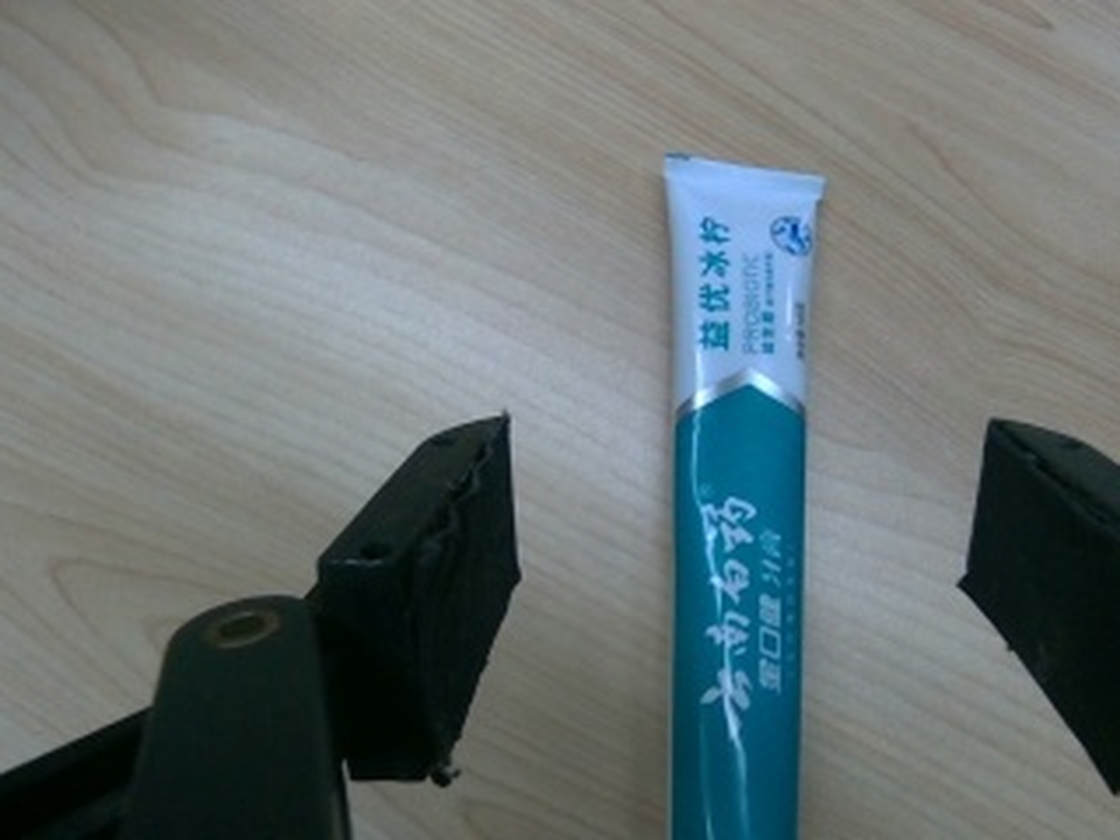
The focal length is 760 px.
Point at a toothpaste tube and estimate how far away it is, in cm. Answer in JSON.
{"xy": [743, 211], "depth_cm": 20.8}
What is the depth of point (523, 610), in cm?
19.5
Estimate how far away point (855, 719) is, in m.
0.198
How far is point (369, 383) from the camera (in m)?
0.202
